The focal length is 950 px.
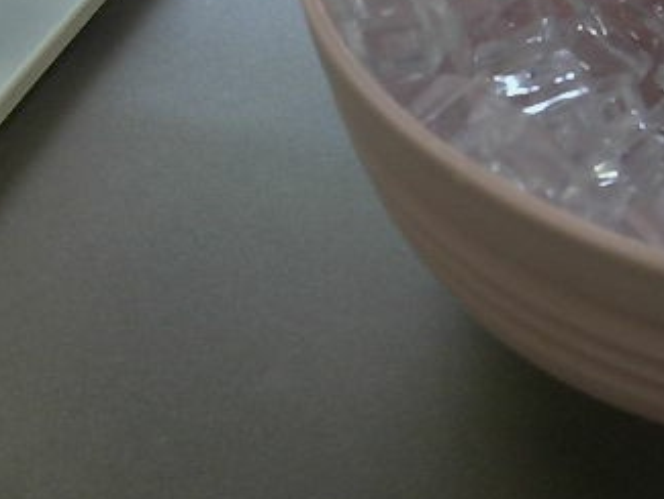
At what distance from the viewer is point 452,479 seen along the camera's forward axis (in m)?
0.21

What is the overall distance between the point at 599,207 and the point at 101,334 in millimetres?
131

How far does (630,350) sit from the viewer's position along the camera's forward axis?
0.483 feet

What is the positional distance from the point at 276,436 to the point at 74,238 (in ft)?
0.28

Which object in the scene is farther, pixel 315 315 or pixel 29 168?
pixel 29 168

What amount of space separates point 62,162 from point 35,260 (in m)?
0.04

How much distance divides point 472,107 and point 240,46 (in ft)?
0.52

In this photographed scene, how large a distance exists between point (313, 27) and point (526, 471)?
0.361 ft

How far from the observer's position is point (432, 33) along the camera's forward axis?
19.7 centimetres

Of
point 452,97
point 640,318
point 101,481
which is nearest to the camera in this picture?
point 640,318

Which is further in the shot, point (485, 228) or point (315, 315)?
point (315, 315)

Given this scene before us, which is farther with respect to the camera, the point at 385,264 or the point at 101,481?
the point at 385,264

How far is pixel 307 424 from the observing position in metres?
0.22

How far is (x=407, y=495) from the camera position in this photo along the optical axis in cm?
21.0

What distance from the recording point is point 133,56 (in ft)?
1.05

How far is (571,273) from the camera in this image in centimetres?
13.8

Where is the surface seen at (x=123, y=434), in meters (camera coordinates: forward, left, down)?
(0.225, 0.047, 0.042)

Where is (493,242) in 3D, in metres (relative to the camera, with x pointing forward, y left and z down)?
(0.147, -0.025, -0.001)

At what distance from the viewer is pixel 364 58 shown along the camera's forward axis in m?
0.19

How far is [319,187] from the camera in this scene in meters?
0.27

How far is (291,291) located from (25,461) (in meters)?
0.07

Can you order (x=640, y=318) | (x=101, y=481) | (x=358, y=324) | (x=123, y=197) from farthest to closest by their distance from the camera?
(x=123, y=197), (x=358, y=324), (x=101, y=481), (x=640, y=318)

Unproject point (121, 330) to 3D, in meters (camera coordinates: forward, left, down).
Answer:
(0.245, 0.052, 0.020)
